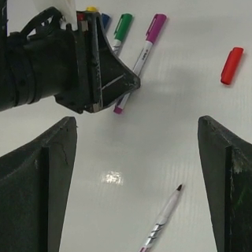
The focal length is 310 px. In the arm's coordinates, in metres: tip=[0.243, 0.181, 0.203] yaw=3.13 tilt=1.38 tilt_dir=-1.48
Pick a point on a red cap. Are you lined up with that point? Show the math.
Red cap: at (233, 66)
Spot straight below the gripper: (230, 181)
Gap right in the picture ~ 0.022 m
Gap up in the picture ~ 0.116 m
Picture right, in the arm's axes = (cos(yaw), sin(yaw)) = (cos(3.13), sin(3.13)) = (-1.000, 0.012)
Picture up, in the arm's axes = (-sin(yaw), cos(yaw)) = (-0.012, -1.000)
Move = gap right * picture right + gap up * picture up = 0.022 * (-1.000, 0.012) + 0.116 * (-0.012, -1.000) = (-0.023, -0.116) m
New position = tip + move = (0.243, 0.181) + (-0.023, -0.116) = (0.220, 0.065) m
Distance to move = sqrt((-0.023)**2 + (-0.116)**2) = 0.118 m
Lined up (within 0.02 m)? 0.118 >= 0.02, so no
